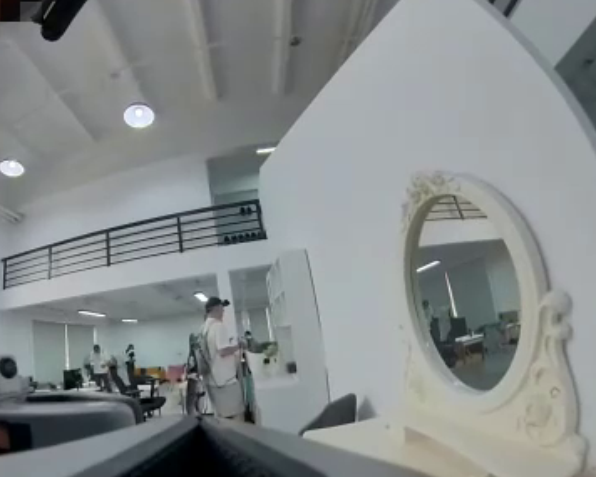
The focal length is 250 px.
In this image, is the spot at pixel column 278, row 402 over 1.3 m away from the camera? Yes
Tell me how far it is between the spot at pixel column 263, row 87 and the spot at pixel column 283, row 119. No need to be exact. 0.8 m
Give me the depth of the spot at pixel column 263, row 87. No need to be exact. 5.3 m
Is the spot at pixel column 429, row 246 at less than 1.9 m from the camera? Yes
